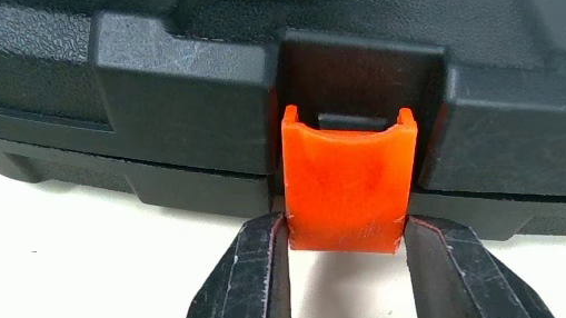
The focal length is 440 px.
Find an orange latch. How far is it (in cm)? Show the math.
Location: (347, 179)
Opposite edges: (285, 178), (410, 180)
Apparent span = sqrt((410 - 285)^2 + (180 - 178)^2) = 125 px
True span: about 2.8 cm
Depth = focal length * true span / apparent span = 440 * 2.8 / 125 = 9.9 cm
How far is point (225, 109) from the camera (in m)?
0.095
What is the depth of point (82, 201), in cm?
13.6
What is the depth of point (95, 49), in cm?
9.2
